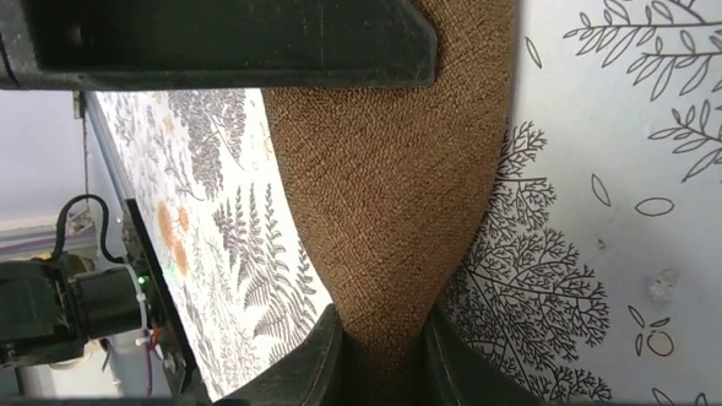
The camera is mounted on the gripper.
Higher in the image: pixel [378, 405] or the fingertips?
The fingertips.
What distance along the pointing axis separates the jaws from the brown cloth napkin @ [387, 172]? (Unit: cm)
About 0.9 cm.
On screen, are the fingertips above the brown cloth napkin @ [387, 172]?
No.
